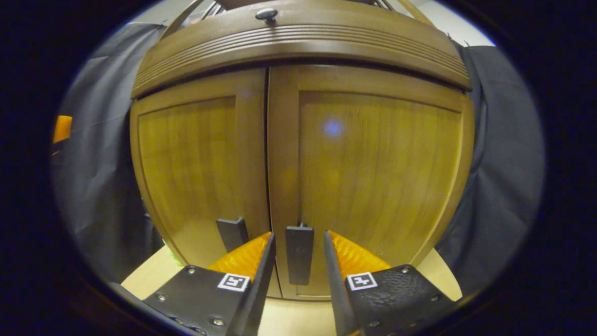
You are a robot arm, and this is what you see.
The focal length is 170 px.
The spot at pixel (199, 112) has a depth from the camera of 132 mm.
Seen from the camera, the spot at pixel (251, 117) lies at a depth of 129 mm.
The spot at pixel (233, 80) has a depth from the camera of 118 mm.
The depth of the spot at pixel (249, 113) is 128 mm.
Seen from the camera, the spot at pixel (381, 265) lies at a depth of 75 mm.
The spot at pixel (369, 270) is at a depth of 72 mm.
